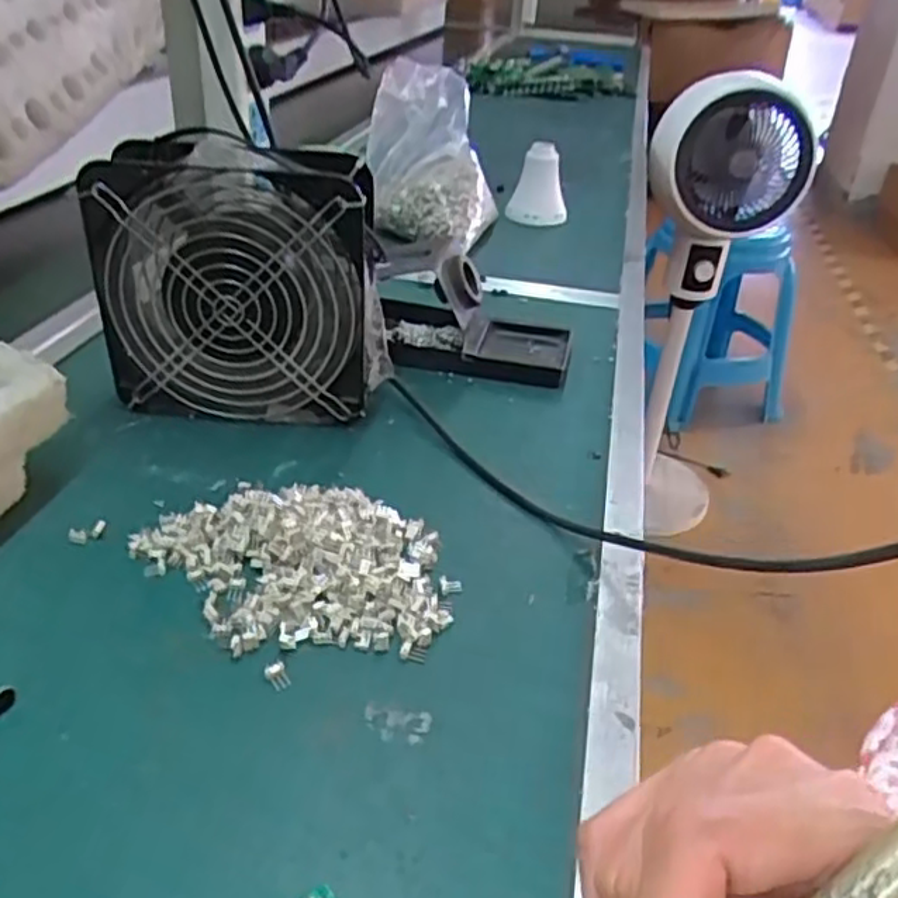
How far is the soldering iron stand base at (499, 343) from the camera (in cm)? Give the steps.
Opposite edges: (387, 331), (568, 362)
True size ≈ 13.2 cm
Size in the image = √((568 − 387)² + (362 − 331)²) = 184 px
Focal length ≈ 800 px
Depth = focal length × true size ÷ size in the image = 800 × 13.2 ÷ 184 = 57.4 cm
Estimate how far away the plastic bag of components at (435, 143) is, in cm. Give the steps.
Opposite edges: (407, 57), (431, 240)
True size ≈ 17.0 cm
Size in the image = √((431 − 407)² + (240 − 57)²) = 185 px
Depth = focal length × true size ÷ size in the image = 800 × 17.0 ÷ 185 = 73.5 cm
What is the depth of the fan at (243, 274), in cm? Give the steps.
Opposite edges: (89, 262), (371, 264)
True size ≈ 16.3 cm
Size in the image = √((371 − 89)² + (264 − 262)²) = 282 px
Depth = focal length × true size ÷ size in the image = 800 × 16.3 ÷ 282 = 46.2 cm
